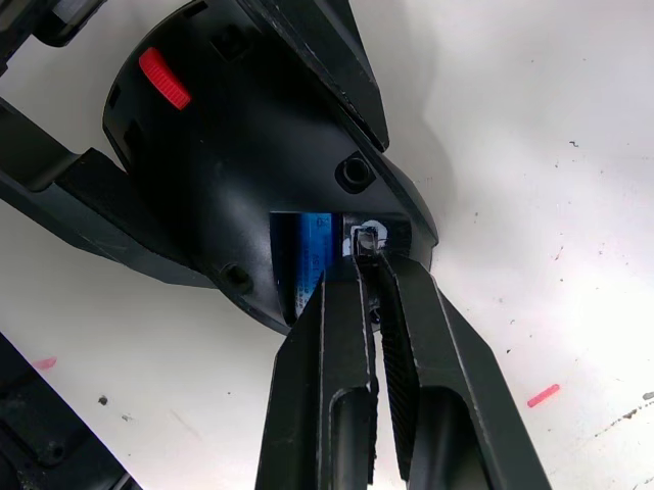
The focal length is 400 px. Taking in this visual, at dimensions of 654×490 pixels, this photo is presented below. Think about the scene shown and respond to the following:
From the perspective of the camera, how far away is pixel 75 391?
5.89 inches

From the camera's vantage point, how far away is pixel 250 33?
3.88 inches

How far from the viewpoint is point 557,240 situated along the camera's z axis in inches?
4.80

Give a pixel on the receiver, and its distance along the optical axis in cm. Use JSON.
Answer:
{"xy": [362, 241], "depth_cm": 10.4}

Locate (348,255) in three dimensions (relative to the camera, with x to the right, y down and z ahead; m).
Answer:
(0.006, 0.004, 0.104)

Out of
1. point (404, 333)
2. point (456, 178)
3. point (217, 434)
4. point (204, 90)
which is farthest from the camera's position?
point (217, 434)

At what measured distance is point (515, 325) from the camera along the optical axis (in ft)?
0.419

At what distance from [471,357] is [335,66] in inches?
2.50

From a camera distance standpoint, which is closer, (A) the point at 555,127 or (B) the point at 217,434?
(A) the point at 555,127

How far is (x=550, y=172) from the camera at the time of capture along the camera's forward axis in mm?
119

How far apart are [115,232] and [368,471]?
73 mm

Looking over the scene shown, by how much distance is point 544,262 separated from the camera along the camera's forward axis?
4.86 inches

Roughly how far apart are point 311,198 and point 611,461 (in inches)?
5.25

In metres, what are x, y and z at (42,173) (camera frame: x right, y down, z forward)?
(-0.065, -0.015, 0.091)

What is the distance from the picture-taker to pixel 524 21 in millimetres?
113

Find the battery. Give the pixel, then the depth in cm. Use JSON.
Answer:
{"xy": [310, 256], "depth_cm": 10.8}

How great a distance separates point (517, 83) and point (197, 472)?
0.172m

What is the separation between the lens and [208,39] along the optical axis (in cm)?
10.0

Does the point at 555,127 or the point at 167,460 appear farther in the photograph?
the point at 167,460
